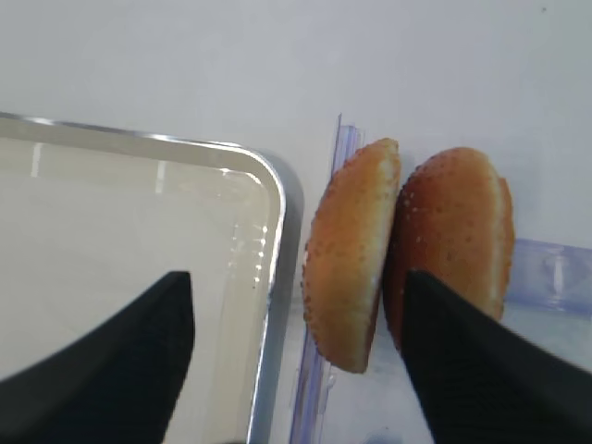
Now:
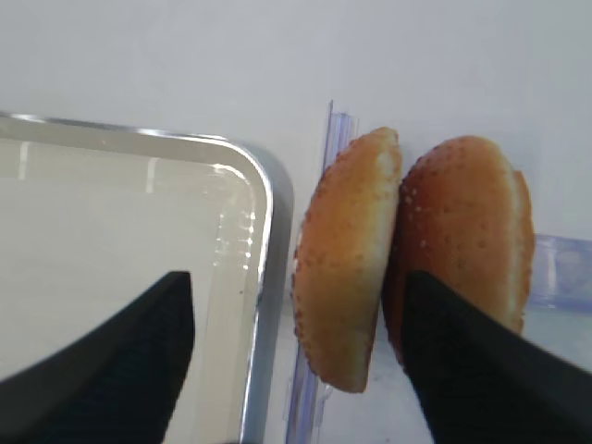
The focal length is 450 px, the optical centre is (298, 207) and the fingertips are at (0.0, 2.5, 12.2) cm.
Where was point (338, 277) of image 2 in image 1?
[342, 264]
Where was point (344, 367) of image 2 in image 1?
[347, 346]
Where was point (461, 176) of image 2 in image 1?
[452, 181]
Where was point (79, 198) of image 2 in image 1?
[96, 196]
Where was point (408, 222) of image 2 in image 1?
[406, 221]
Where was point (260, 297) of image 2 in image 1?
[271, 291]
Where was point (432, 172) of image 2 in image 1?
[428, 178]
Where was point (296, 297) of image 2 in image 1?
[306, 284]
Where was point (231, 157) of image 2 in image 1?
[247, 163]
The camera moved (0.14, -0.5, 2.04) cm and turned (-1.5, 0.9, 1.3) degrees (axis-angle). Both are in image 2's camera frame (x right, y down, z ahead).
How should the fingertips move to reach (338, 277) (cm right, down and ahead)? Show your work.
Match in image 1: (342, 264)
Lens distortion: small
Corrected for the turn = (342, 264) rotated by (1.5, -0.9, -1.3) degrees = (336, 251)
Shift in y = 251 - 277 = -26 px
Pixels from centre = 251 - 207 = 44 px
Depth = (focal length * move down - pixels from centre * move ahead) / shift = (450 * (-0.5) - 44 * 2.04) / (-26) = (-225 - 89.76) / (-26) = -314.76 / (-26) = 12.1 cm
Right of the camera = (x - centre x) * depth / focal length = (338 - 298) * 12.1 / 450 = 1.1 cm
Down from the camera = (y - centre y) * depth / focal length = (277 - 207) * 12.1 / 450 = 1.9 cm
From the fingertips = (right, down, depth) - fingertips = (1.1, 1.9, 12.1) - (0.0, 2.5, 12.2) = (1.1, -0.6, -0.1) cm
Between the fingers? yes
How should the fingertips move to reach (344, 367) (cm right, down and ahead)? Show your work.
Match in image 1: (347, 346)
Lens distortion: small
Corrected for the turn = (347, 346) rotated by (1.5, -0.9, -1.3) degrees = (342, 332)
Shift in y = 332 - 367 = -35 px
Pixels from centre = 332 - 207 = 125 px
Depth = (focal length * move down - pixels from centre * move ahead) / shift = (450 * (-0.5) - 125 * 2.04) / (-35) = (-225 - 255) / (-35) = -480 / (-35) = 13.7 cm
Right of the camera = (x - centre x) * depth / focal length = (344 - 298) * 13.7 / 450 = 1.4 cm
Down from the camera = (y - centre y) * depth / focal length = (367 - 207) * 13.7 / 450 = 4.9 cm
From the fingertips = (right, down, depth) - fingertips = (1.4, 4.9, 13.7) - (0.0, 2.5, 12.2) = (1.4, 2.4, 1.5) cm
Between the fingers? no
